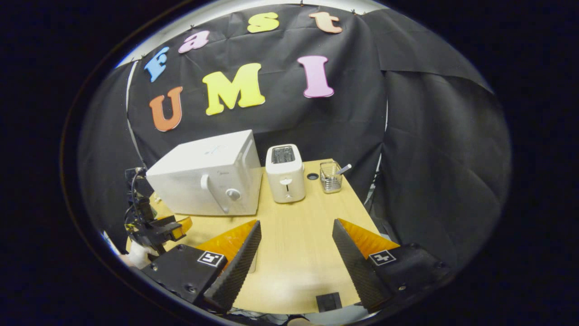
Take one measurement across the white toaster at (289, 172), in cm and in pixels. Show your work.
True size ≈ 12.1 cm
Opposite edges: (267, 176), (303, 170)
Size in the image = √((303 - 267)² + (176 - 170)²) = 36 px
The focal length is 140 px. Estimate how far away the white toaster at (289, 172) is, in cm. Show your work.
Distance = focal length × true size / size in the image = 140 × 12.1 / 36 = 47.1 cm
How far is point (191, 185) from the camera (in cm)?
37.6
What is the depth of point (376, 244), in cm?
7.9
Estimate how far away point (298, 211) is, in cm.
49.1
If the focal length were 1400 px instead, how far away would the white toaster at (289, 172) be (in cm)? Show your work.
Distance = focal length × true size / size in the image = 1400 × 12.1 / 36 = 470.6 cm
